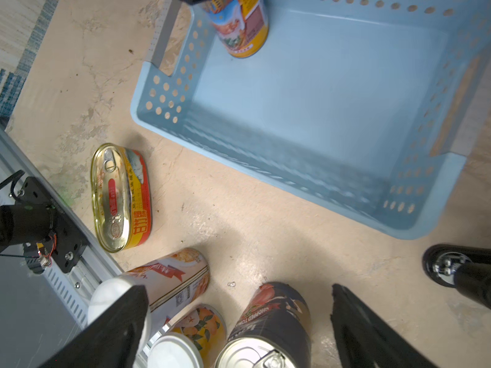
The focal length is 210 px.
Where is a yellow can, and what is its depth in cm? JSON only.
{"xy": [121, 202], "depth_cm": 29.4}
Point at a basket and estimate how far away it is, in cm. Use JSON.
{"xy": [349, 115], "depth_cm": 24.1}
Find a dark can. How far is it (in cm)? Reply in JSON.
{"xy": [269, 340], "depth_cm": 15.8}
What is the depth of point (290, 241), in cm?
25.6
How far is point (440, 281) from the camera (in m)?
0.20
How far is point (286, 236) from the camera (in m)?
0.26
